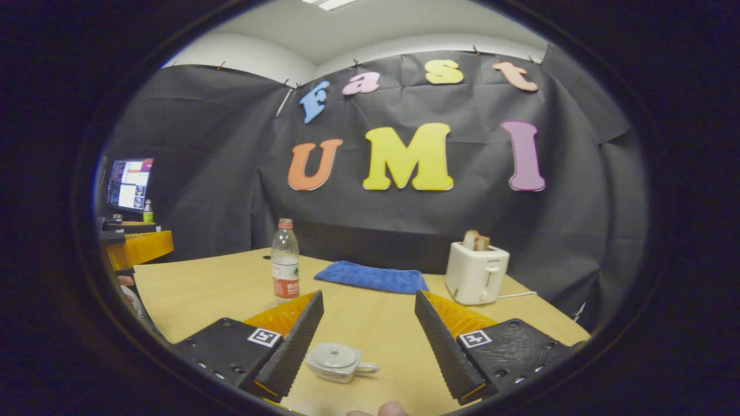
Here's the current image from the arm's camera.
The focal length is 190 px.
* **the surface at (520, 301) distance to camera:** 0.367 meters
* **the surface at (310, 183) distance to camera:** 0.958 meters
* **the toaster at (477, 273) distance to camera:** 0.398 meters
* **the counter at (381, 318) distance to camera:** 0.370 meters
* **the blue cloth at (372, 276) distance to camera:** 0.605 meters
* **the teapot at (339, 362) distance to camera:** 0.155 meters
